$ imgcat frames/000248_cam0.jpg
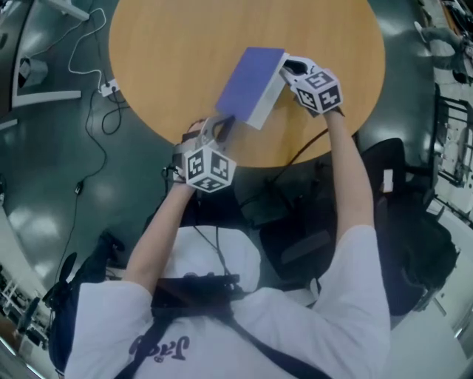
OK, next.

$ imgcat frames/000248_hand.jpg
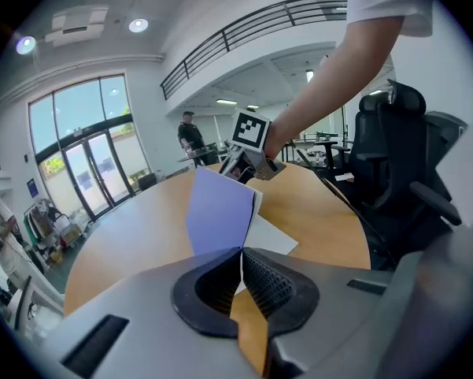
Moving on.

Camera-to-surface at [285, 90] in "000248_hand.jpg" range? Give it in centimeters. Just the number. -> 402.3
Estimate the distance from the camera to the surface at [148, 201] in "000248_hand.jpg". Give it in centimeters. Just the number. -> 50.5
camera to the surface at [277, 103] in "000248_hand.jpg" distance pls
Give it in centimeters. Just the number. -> 568.4
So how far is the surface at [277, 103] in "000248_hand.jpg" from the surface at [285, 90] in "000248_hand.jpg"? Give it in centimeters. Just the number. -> 179.6
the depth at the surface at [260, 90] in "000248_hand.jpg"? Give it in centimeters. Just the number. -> 392.4
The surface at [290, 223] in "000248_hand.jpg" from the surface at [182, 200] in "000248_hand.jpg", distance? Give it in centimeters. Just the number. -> 38.3
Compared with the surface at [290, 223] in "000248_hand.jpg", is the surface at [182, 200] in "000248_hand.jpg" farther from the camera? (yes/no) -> yes
